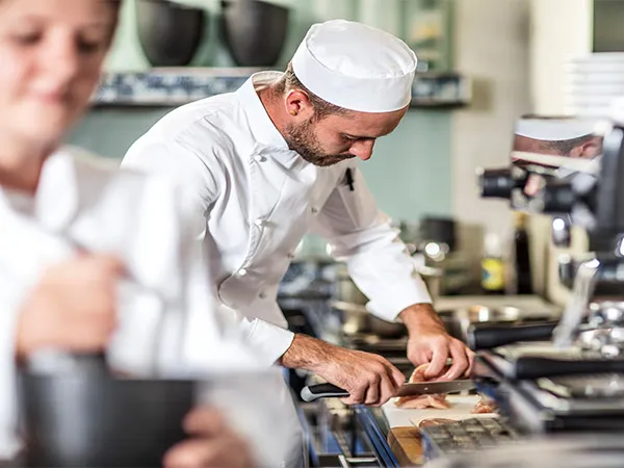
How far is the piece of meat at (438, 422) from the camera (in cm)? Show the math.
Opposite edges: (417, 427), (453, 419)
Actual size: about 7.1 cm
Size in the image = sqrt((453 - 417)^2 + (427 - 419)^2) = 37 px
Focal length: about 1720 px
Depth = focal length * actual size / size in the image = 1720 * 7.1 / 37 = 330.1 cm
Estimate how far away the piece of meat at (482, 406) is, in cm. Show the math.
Opposite edges: (472, 409), (496, 409)
Actual size: about 4.8 cm
Size in the image = 496 - 472 = 24 px
Depth = focal length * actual size / size in the image = 1720 * 4.8 / 24 = 344.0 cm
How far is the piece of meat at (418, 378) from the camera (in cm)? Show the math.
Opposite edges: (394, 402), (449, 402)
Actual size: about 11.3 cm
Size in the image = 449 - 394 = 55 px
Depth = focal length * actual size / size in the image = 1720 * 11.3 / 55 = 353.4 cm
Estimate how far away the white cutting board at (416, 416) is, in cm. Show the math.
Opposite edges: (381, 406), (481, 398)
Actual size: about 20.1 cm
Size in the image = sqrt((481 - 381)^2 + (406 - 398)^2) = 100 px
Depth = focal length * actual size / size in the image = 1720 * 20.1 / 100 = 345.7 cm
